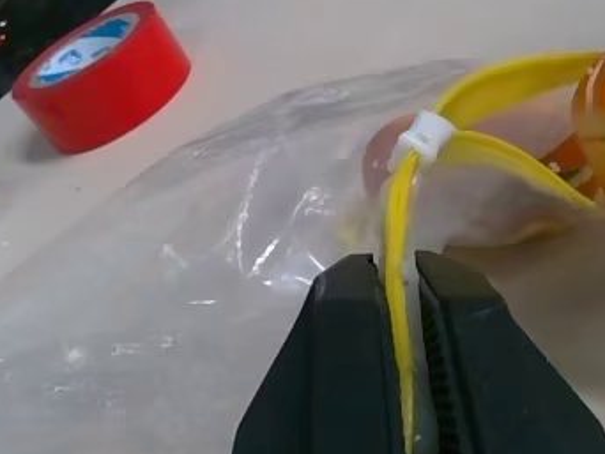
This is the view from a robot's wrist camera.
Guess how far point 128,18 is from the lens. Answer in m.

It's roughly 0.451 metres from the lens.

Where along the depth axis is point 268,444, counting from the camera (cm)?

Looks like 6.6 centimetres.

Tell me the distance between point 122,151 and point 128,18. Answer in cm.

Roughly 9.9 centimetres in a straight line.

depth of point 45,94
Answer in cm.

Its depth is about 41.6 centimetres.

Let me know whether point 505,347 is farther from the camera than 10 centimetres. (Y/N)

N

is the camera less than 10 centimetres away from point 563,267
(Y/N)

N

